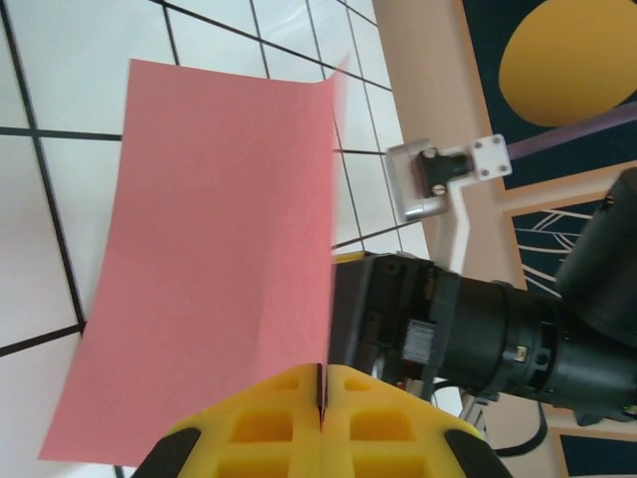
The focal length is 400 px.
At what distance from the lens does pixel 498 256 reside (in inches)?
24.23

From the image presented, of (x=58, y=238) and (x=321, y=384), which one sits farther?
(x=58, y=238)

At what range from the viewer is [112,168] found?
0.23 metres

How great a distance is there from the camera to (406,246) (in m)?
0.54

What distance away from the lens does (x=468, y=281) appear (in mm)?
208

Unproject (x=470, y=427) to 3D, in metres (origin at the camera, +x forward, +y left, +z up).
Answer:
(0.063, -0.025, -0.030)

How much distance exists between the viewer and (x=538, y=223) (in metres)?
0.59

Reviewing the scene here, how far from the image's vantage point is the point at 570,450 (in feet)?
1.99

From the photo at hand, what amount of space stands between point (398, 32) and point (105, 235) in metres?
0.62

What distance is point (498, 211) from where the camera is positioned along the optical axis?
60.7cm

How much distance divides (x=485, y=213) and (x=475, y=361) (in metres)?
0.47

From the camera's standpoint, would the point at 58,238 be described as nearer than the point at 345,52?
Yes

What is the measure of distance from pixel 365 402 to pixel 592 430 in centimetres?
70.5

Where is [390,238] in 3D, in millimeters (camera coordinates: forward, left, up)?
(503, -94, 4)

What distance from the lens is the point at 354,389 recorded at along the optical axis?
78 millimetres

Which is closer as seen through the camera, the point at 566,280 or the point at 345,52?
the point at 566,280

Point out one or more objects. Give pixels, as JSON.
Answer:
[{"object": "sheet", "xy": [219, 249]}]

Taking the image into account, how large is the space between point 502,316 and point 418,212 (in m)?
0.07
